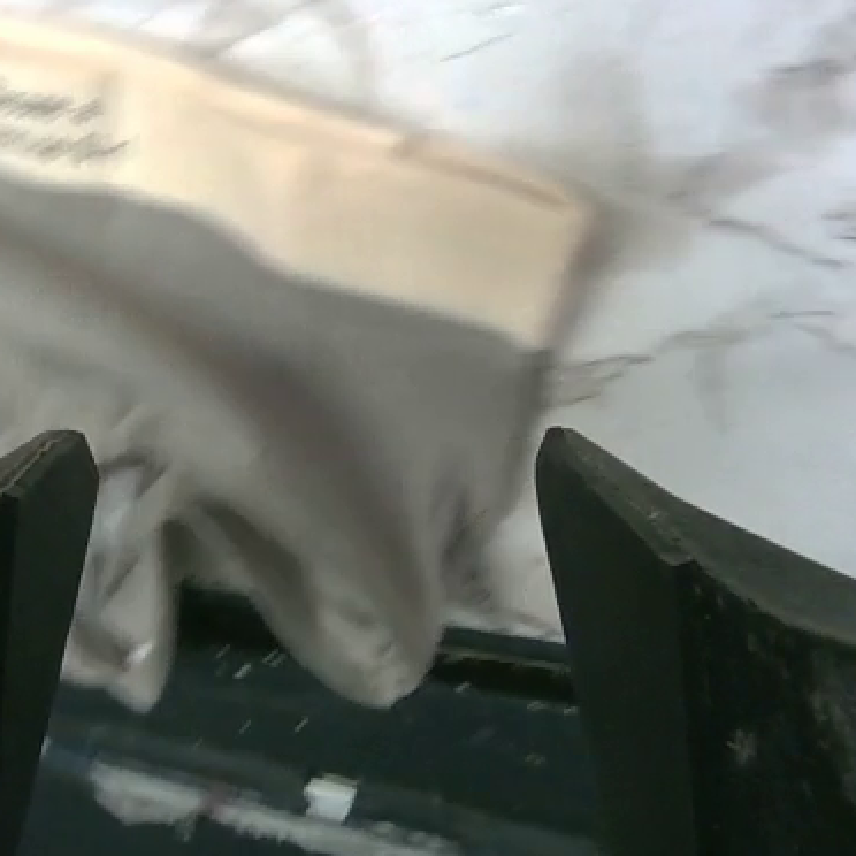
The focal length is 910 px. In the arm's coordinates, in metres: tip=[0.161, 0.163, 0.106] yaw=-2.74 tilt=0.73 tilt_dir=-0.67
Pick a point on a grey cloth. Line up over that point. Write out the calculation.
Grey cloth: at (300, 429)
Going straight down, the gripper lands at: (463, 340)
Error right in the picture ≈ -0.044 m
Error up in the picture ≈ -0.028 m
Picture right, in the arm's axes = (cos(yaw), sin(yaw)) = (cos(-2.74), sin(-2.74)) = (-0.920, -0.391)
Picture up, in the arm's axes = (-sin(yaw), cos(yaw)) = (0.391, -0.920)
Move = error right × picture right + error up × picture up = -0.044 × (-0.920, -0.391) + (-0.028) × (0.391, -0.920) = (0.030, 0.043) m
Target = tip + move = (0.161, 0.163) + (0.030, 0.043) = (0.191, 0.206) m
Length of the move = √(0.030² + 0.043²) = 0.052 m
Already lined up (within 0.02 m)? 0.052 ≥ 0.02, so no
